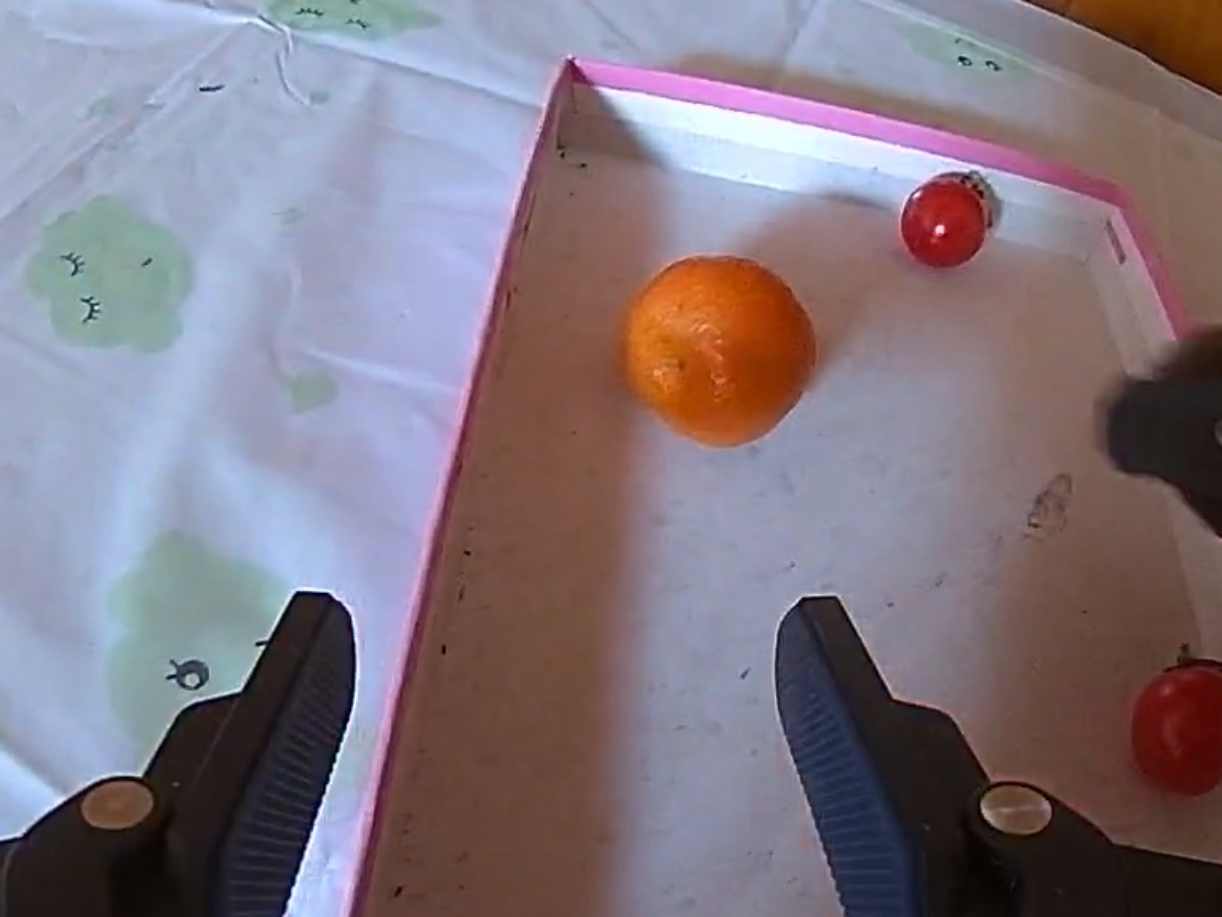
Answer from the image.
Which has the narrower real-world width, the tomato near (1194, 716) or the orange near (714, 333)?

tomato

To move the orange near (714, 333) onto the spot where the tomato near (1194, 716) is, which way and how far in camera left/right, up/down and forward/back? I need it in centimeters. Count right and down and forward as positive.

(9.9, 7.9, -3.8)

